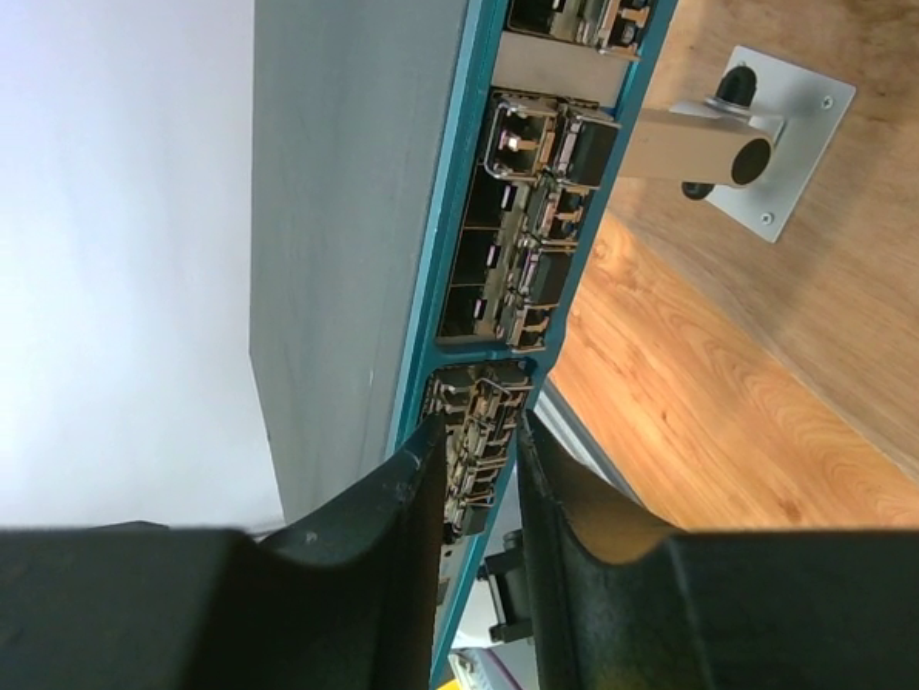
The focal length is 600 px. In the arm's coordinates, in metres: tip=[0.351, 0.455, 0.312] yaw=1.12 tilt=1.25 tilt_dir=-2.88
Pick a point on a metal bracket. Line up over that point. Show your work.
Metal bracket: at (796, 94)
Where the gripper would land: (495, 420)
Offset right in the picture ~ -0.121 m, after correcting for the viewing angle (in raw pixels, the point is right of the landing spot)
Offset up in the picture ~ 0.158 m
Picture right, in the arm's axes = (cos(yaw), sin(yaw)) = (cos(1.12), sin(1.12)) = (0.436, 0.900)
Picture up, in the arm's axes = (-sin(yaw), cos(yaw)) = (-0.900, 0.436)
Move = offset right * picture right + offset up * picture up = -0.121 * (0.436, 0.900) + 0.158 * (-0.900, 0.436) = (-0.195, -0.040) m
Target = tip + move = (0.351, 0.455) + (-0.195, -0.040) = (0.156, 0.415) m
Distance to move = sqrt((-0.195)**2 + (-0.040)**2) = 0.199 m
Lined up to begin with (within 0.02 m)? 0.199 >= 0.02, so no
